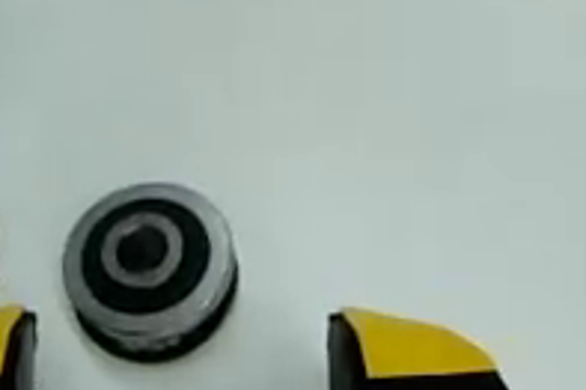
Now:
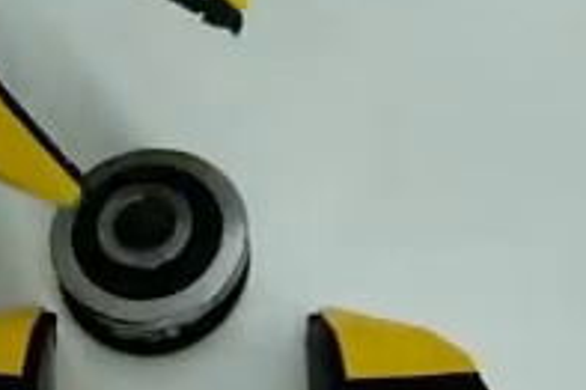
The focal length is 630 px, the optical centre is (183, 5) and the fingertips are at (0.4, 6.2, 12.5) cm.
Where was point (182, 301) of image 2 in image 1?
[178, 313]
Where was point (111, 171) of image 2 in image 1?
[111, 205]
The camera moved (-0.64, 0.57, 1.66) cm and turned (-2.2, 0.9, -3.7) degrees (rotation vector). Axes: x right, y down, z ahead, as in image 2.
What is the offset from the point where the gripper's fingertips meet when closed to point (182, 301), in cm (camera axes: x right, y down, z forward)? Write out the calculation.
Match in image 1: (178, 313)
Lens distortion: significant, but it mostly cancels in the depth
Corrected for the turn = (178, 313) rotated by (2.2, -0.9, 3.7) degrees = (150, 282)
Disparity in x = 150 - 182 = -32 px
Pixels from centre = 150 - 183 = -33 px
Depth = (focal length × move right - pixels from centre × move ahead) / disparity = (630 × (-0.64) - (-33) × 1.66) / (-32) = (-403.2 - (-54.78)) / (-32) = -348.42 / (-32) = 10.9 cm
Right of the camera ≈ 0.0 cm
Down from the camera ≈ 5.6 cm
Offset = (right, down, depth) - fingertips = (0.0, 5.6, 10.9) - (0.4, 6.2, 12.5) = (-0.4, -0.6, -1.6) cm
Would the fingertips close on that exact spot? yes
